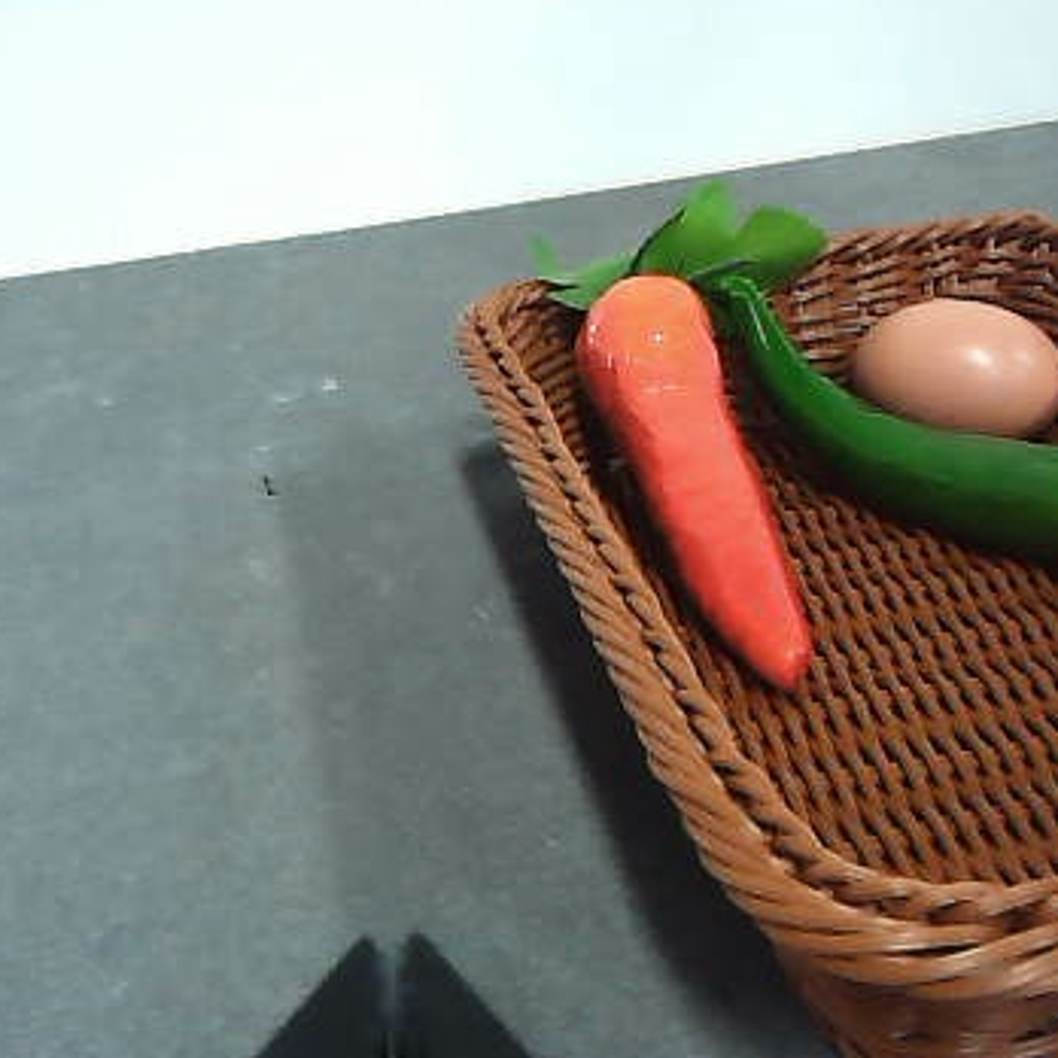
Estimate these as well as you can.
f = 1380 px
Determine the physical width of the carrot. In centimetres, please. A rough figure will do. Say it as you would aloud.
three centimetres
Depth reading at the carrot? In centimetres, please. A rough figure will do. Say it as you would aloud.
thirty-five centimetres
From this vantage point, how far off is the tan egg? In centimetres, please. A rough figure will do. Say it as you would aloud.
thirty-nine centimetres
Identify the one closer to the camera: the green pepper or the basket.
the basket
